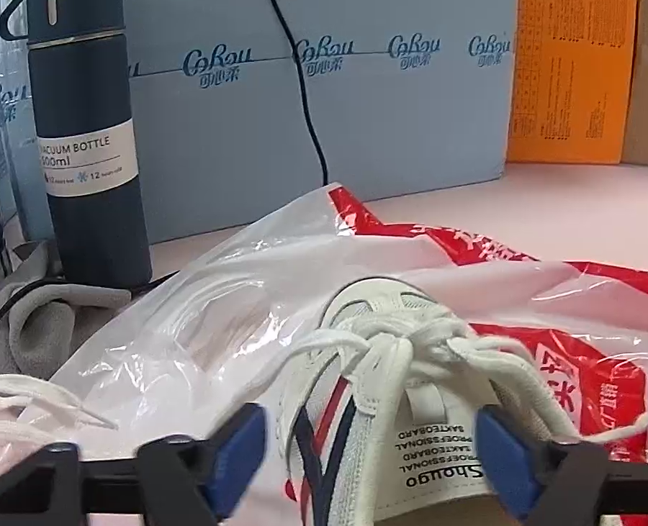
dark vacuum bottle position in the image ... column 89, row 119
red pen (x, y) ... Not in this picture
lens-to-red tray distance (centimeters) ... No red tray visible
pixel of the grey cloth ... column 35, row 321
orange box position in the image ... column 575, row 55
